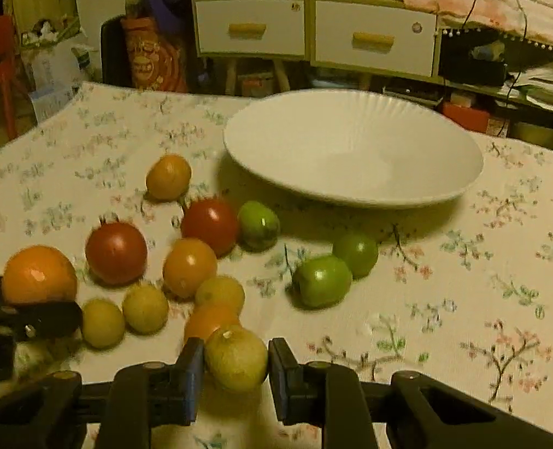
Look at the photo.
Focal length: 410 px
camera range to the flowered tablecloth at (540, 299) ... 21.7 cm
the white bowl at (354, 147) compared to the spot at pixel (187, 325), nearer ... The spot at pixel (187, 325)
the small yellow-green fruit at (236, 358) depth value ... 12.8 cm
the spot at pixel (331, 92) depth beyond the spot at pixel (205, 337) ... 22.2 cm
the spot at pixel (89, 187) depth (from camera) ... 33.2 cm
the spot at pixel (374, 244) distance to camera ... 23.7 cm
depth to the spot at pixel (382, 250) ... 26.1 cm
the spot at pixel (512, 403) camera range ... 16.4 cm
